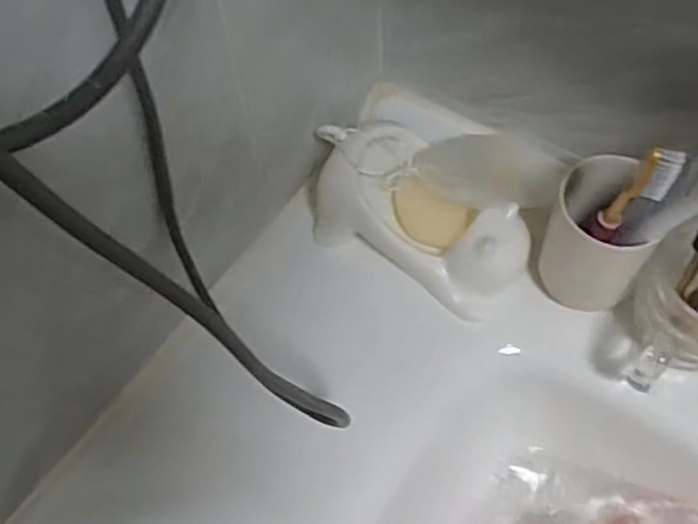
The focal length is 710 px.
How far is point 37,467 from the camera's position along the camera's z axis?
0.440 meters

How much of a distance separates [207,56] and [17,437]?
23.5 centimetres

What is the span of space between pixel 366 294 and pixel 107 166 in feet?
0.695

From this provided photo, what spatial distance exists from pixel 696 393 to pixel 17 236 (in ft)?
1.391

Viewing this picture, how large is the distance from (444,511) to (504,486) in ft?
0.231

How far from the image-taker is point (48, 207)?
201 mm

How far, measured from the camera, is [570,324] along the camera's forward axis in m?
0.501

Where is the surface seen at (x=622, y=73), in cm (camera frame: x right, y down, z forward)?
(18.3, -12.6, 46.7)

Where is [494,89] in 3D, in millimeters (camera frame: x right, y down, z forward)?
(109, -129, 530)

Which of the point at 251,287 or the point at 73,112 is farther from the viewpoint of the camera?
the point at 251,287

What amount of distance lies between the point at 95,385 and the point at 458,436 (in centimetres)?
24.4

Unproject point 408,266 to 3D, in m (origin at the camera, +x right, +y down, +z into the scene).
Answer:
(0.043, 0.003, 0.513)

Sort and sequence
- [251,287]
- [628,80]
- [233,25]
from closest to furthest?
[233,25], [628,80], [251,287]

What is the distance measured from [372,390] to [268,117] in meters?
0.197

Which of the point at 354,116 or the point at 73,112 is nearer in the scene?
the point at 73,112

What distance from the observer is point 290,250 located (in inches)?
20.96

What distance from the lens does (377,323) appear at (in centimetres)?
50.9

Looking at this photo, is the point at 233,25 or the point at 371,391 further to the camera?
the point at 371,391

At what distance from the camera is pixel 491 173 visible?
48.4cm

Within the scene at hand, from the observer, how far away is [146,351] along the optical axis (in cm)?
47.0

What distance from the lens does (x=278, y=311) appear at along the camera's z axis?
51.2cm

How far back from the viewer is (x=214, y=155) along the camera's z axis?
437mm

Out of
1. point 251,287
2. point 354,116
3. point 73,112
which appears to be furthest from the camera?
point 354,116
